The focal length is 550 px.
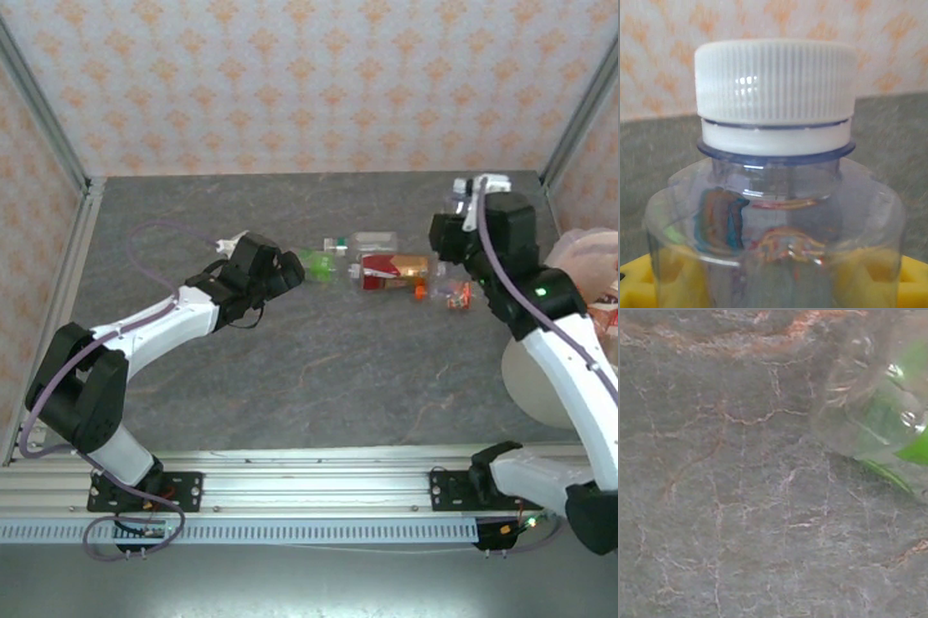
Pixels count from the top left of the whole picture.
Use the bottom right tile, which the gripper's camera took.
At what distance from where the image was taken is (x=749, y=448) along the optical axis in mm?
211

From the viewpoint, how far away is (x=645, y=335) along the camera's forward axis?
0.668 ft

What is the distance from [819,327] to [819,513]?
78mm

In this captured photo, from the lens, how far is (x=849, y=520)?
0.221 metres

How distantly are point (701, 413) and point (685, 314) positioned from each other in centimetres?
3.8

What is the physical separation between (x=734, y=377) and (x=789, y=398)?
24 mm

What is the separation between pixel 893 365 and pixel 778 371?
0.059 meters

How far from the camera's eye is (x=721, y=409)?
20.9cm

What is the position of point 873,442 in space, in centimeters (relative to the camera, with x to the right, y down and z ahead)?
(3.4, -0.7, 18.6)

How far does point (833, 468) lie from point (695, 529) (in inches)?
2.37

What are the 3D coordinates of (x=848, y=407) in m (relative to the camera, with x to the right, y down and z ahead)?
(0.025, -0.019, 0.184)

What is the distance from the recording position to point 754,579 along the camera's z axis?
0.670ft

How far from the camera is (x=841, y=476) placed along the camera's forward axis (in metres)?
0.223

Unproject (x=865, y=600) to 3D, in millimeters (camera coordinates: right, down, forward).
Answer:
(37, 55, 218)

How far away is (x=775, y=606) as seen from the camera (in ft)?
0.675

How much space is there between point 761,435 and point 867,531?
0.059 m

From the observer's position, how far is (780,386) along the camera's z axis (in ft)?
0.717

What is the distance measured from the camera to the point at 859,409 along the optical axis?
17.9cm
